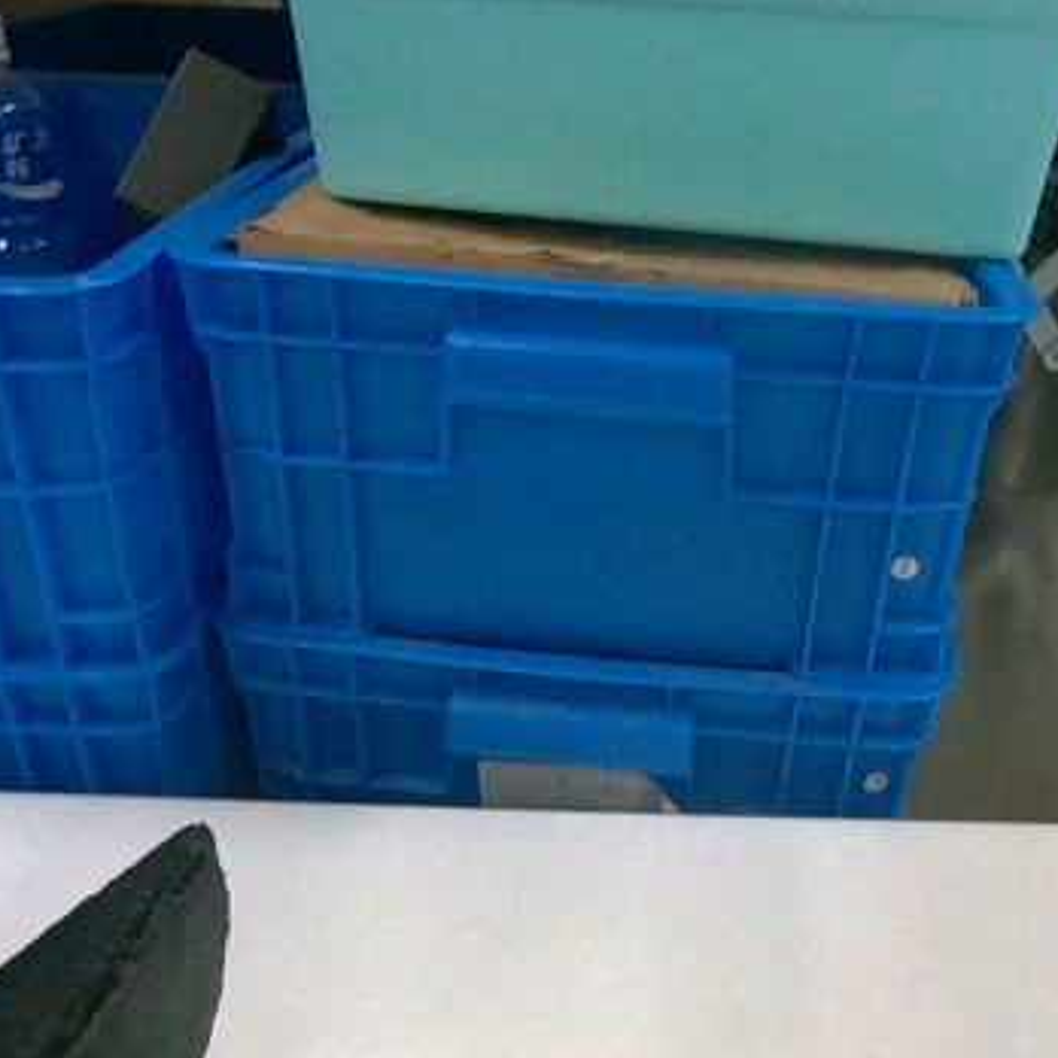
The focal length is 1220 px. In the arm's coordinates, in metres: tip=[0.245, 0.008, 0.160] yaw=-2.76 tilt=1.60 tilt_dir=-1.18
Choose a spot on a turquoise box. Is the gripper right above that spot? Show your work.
Turquoise box: pixel (679, 74)
Spot straight below the gripper: below the image
Error right in the image: about 0.006 m
Error up in the image: about 0.425 m
Image right, in the arm's axes = (cos(yaw), sin(yaw)) = (cos(-2.76), sin(-2.76)) = (-0.928, -0.372)
Image up, in the arm's axes = (-sin(yaw), cos(yaw)) = (0.372, -0.928)
Move = error right * image right + error up * image up = 0.006 * (-0.928, -0.372) + 0.425 * (0.372, -0.928) = (0.153, -0.397) m
Goal = tip + move = (0.245, 0.008) + (0.153, -0.397) = (0.398, -0.389) m
Distance to move = sqrt(0.153^2 + (-0.397)^2) = 0.425 m
Lined up (within 0.02 m)? 0.425 >= 0.02, so no
